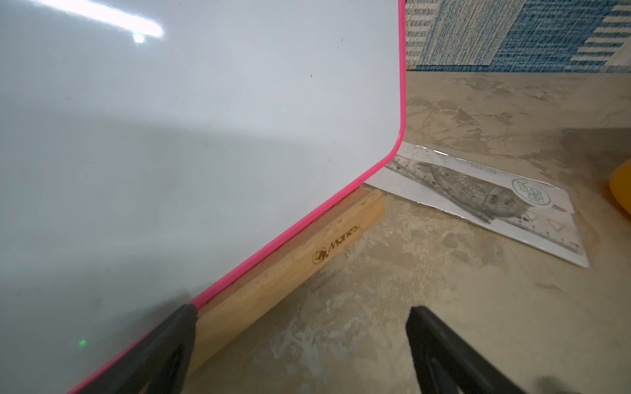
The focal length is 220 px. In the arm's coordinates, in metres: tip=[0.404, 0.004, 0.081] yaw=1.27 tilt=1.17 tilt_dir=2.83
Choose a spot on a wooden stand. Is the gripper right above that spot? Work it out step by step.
Wooden stand: pixel (303, 255)
Going straight down, the gripper lands at: (305, 340)
Error right in the picture ≈ -0.001 m
Error up in the picture ≈ 0.028 m
Picture right, in the arm's axes = (cos(yaw), sin(yaw)) = (cos(1.27), sin(1.27)) = (0.296, 0.955)
Picture up, in the arm's axes = (-sin(yaw), cos(yaw)) = (-0.955, 0.296)
Move = error right × picture right + error up × picture up = -0.001 × (0.296, 0.955) + 0.028 × (-0.955, 0.296) = (-0.027, 0.007) m
Goal = tip + move = (0.404, 0.004) + (-0.027, 0.007) = (0.377, 0.011) m
Distance to move = √((-0.027)² + 0.007²) = 0.028 m
Lined up (within 0.02 m)? 0.028 ≥ 0.02, so no
